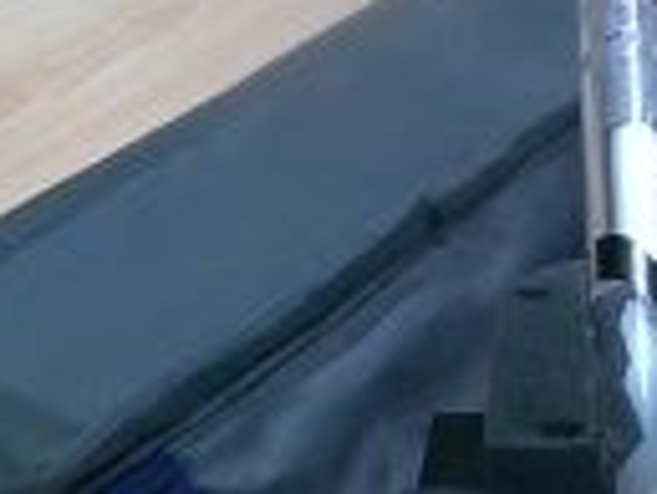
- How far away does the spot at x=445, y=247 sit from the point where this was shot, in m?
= 0.206
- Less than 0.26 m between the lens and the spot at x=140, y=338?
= Yes.
